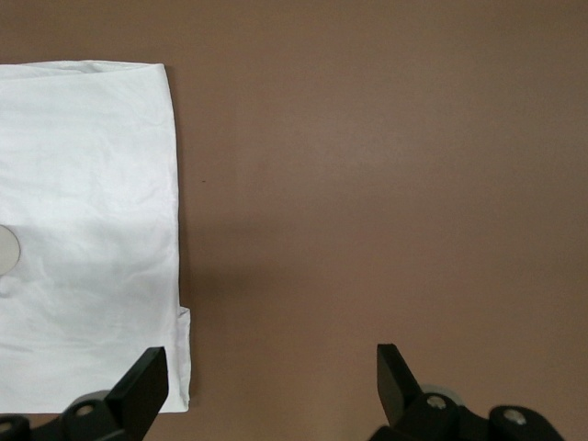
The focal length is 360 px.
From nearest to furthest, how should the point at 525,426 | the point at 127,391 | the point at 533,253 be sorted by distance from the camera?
the point at 525,426 → the point at 127,391 → the point at 533,253

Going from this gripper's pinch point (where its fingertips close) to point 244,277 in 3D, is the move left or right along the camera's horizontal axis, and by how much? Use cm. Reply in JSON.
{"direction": "left", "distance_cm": 7.9}

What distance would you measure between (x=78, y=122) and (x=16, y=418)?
59.6cm

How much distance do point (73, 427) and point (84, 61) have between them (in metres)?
0.638

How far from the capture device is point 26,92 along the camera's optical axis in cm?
57.0

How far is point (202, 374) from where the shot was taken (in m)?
0.641

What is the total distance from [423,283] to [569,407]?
36.3 centimetres

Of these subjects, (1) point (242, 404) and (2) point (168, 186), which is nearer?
(2) point (168, 186)

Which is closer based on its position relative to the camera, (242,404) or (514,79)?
(514,79)

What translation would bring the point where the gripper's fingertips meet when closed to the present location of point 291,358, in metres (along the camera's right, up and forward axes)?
(0.003, -0.186, 0.474)

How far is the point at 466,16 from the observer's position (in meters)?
0.570

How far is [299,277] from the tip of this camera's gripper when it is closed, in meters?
0.458

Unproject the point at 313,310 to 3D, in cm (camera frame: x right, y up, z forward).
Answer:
(3.1, -15.7, 62.7)

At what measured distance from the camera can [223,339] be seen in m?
0.633

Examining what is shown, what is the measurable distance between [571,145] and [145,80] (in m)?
0.716

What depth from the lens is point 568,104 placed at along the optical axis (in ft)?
1.923

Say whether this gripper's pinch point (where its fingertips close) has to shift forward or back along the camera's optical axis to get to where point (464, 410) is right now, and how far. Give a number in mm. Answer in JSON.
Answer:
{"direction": "back", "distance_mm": 58}

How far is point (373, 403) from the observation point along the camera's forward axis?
64.8 centimetres

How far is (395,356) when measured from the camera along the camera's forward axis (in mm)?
132

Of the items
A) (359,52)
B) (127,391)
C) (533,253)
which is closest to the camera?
(127,391)

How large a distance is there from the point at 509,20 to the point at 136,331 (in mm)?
805

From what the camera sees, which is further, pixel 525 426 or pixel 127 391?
pixel 127 391

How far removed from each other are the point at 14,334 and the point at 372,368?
625mm

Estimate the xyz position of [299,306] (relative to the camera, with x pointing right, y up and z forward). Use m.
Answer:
(0.006, -0.149, 0.626)

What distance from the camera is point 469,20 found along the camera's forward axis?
1.872 ft

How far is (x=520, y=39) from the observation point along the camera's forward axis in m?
0.574

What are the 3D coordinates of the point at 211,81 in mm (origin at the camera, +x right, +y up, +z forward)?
(-139, 231, 580)
